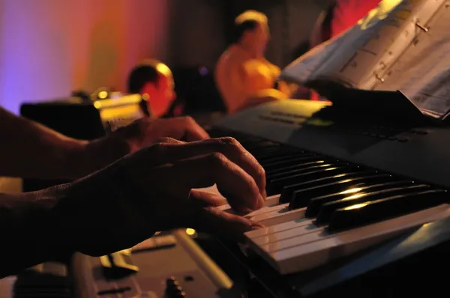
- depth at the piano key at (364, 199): 521 mm
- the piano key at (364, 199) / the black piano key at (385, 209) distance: 20 mm
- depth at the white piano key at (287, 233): 495 mm
